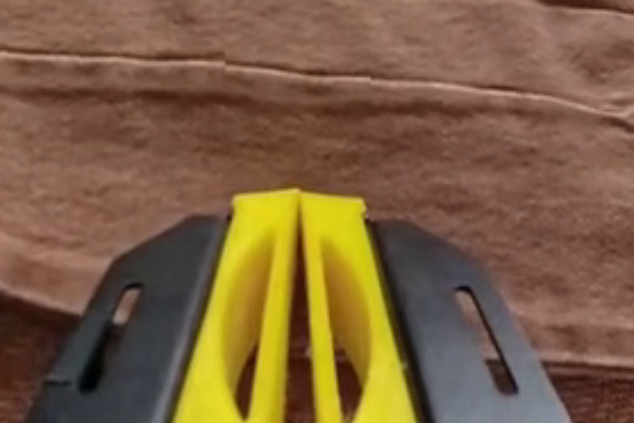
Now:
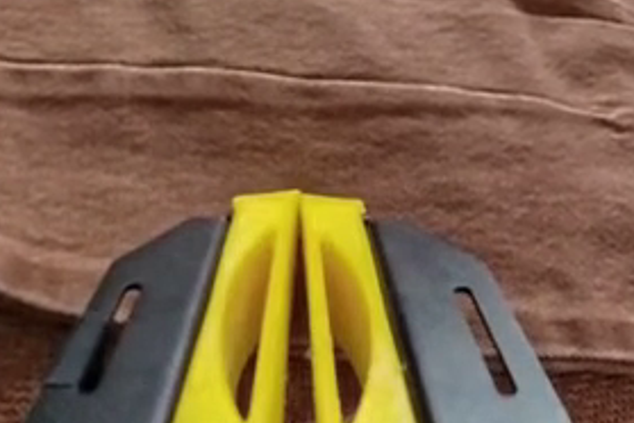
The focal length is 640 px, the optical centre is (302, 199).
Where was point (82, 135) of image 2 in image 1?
[85, 128]
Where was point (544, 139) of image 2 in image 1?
[551, 140]
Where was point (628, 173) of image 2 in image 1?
out of view
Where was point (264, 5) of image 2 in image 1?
out of view
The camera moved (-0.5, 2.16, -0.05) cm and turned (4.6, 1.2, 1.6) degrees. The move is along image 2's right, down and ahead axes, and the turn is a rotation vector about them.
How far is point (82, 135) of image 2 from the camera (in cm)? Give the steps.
Same point in image 1: (85, 128)
Lens distortion: too large to triangulate
Depth ≈ 27.2 cm
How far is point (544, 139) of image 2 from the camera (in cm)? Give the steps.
Same point in image 1: (551, 140)
Lens distortion: too large to triangulate
Depth ≈ 32.0 cm
